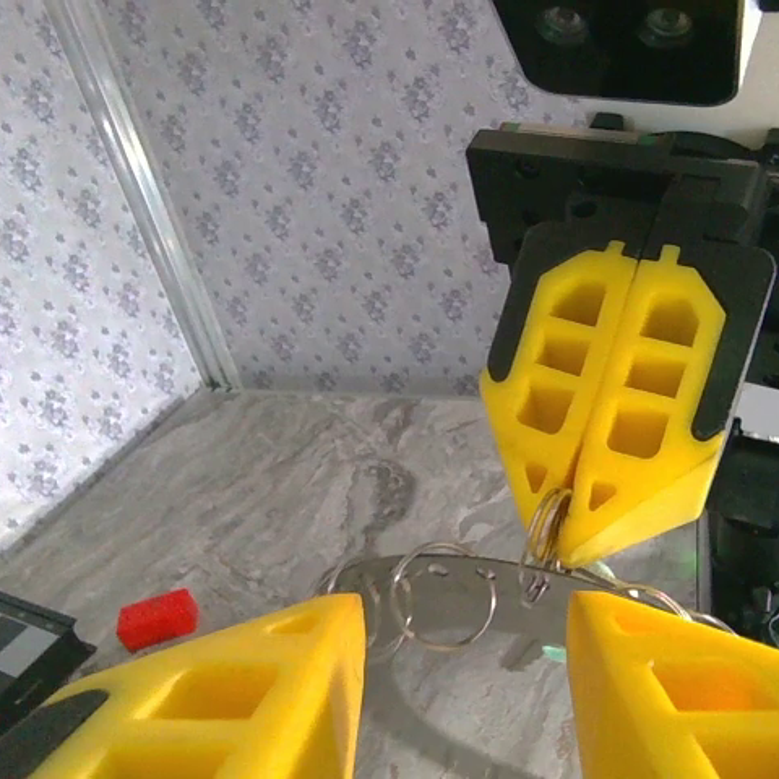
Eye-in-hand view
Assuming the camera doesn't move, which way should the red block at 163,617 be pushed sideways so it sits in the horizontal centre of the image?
right
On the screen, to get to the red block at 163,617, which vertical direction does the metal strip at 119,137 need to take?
down
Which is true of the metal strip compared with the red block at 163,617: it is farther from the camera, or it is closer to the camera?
farther
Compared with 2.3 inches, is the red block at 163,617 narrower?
yes
